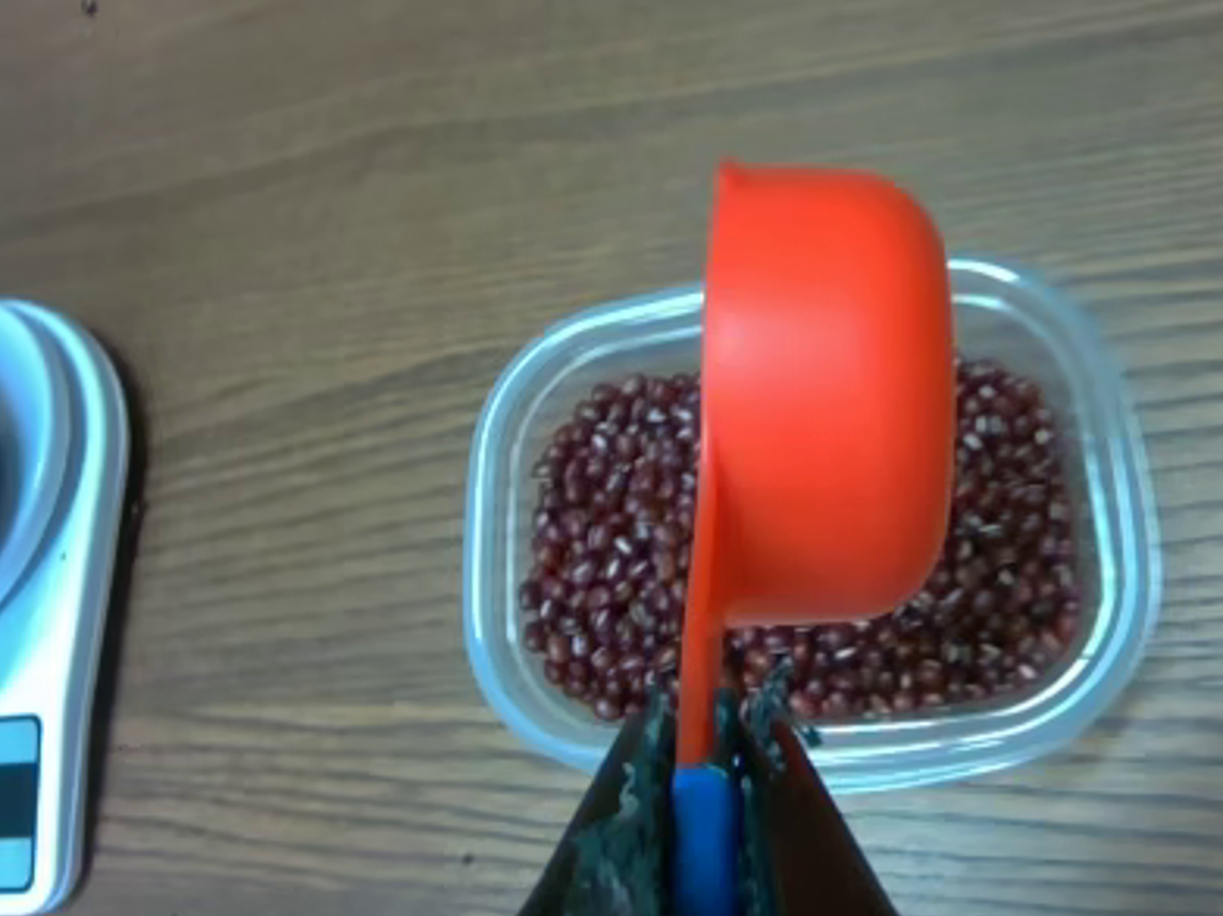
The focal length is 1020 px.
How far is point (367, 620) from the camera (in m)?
0.338
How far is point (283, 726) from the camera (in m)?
0.335
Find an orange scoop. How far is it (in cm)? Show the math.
Position in the image: (824, 476)
Opposite edges: (703, 463), (950, 479)
Apparent span = √((950 − 703)² + (479 − 463)²) = 248 px
Physical span ≈ 2.5 cm
Distance = focal length × physical span ÷ apparent span = 1020 × 2.5 ÷ 248 = 10.3 cm
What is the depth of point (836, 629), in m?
0.252
